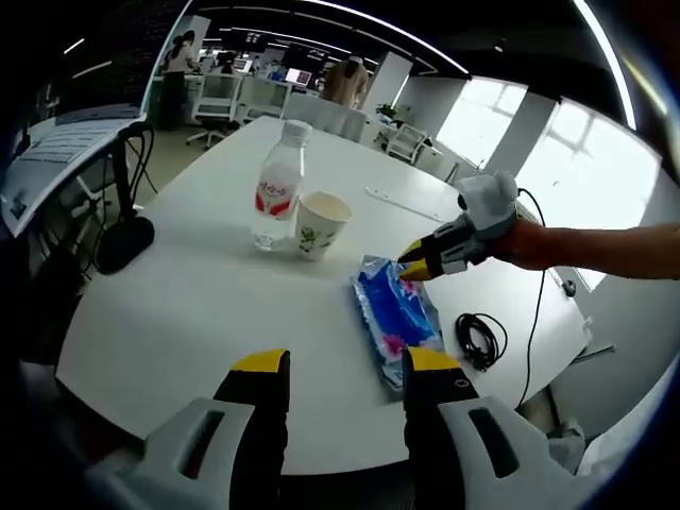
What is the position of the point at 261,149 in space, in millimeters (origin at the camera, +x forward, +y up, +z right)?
(561, 297, -243)

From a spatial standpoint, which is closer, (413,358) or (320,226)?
(413,358)

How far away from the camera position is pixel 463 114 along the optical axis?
3.405 metres

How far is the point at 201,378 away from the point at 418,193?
0.823m

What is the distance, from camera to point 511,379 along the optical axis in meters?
0.286

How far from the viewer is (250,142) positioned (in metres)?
0.572

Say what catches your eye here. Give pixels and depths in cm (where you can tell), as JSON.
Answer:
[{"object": "clear water bottle", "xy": [278, 186]}, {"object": "paper cup", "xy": [319, 223], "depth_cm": 27.7}, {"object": "white strip", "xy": [404, 202], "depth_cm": 65.4}, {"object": "coiled black cable", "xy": [480, 338]}, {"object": "blue plastic packet", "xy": [395, 313], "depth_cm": 26.7}]

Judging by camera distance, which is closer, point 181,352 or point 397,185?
point 181,352

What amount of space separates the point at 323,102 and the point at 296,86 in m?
2.414

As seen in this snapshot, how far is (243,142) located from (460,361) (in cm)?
73.7

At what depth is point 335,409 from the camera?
184mm

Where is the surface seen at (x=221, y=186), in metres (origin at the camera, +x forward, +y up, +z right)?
(0.369, 0.128, -0.240)

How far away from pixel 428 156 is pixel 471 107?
1.663 metres

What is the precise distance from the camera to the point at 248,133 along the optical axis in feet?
2.070

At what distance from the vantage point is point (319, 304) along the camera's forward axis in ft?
0.899

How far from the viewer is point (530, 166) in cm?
207.5

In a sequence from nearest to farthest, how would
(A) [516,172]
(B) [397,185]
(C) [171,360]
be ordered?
(C) [171,360] → (B) [397,185] → (A) [516,172]

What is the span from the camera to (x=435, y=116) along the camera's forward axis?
4195mm
